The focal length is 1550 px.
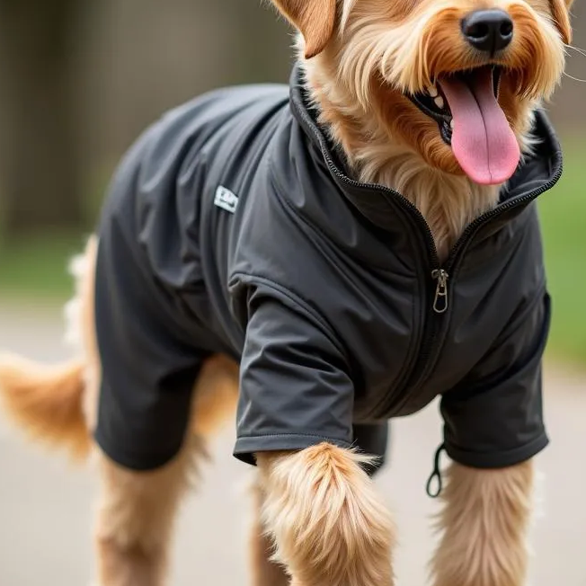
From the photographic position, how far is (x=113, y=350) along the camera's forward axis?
5048 mm

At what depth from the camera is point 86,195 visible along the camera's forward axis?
20.4 metres

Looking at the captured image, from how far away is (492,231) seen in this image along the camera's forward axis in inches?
162

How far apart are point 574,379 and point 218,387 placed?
18.4ft

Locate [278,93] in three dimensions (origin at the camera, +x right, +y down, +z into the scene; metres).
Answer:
(-0.05, -0.67, 5.21)

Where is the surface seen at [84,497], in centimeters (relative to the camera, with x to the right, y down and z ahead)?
(-110, 108, 822)

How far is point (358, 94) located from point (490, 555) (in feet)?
4.39

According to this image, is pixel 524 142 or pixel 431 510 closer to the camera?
pixel 524 142

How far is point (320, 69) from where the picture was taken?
4.27m

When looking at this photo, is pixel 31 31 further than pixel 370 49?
Yes

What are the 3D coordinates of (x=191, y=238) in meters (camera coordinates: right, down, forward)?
(-0.31, -0.17, 4.72)

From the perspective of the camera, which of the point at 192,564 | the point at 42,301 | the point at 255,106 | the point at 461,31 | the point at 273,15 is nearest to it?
the point at 461,31

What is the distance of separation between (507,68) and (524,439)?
104 centimetres

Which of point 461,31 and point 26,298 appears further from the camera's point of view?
point 26,298

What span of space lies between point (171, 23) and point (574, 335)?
2545cm

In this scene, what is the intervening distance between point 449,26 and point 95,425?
6.99 feet

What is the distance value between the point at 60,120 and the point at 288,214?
609 inches

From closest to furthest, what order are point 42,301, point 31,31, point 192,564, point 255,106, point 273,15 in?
point 255,106 < point 192,564 < point 42,301 < point 31,31 < point 273,15

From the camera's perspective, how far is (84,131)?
2032 centimetres

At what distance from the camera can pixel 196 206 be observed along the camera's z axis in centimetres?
474

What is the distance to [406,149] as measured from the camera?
4.13 metres

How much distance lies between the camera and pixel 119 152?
115 feet

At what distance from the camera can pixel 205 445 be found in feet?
17.5
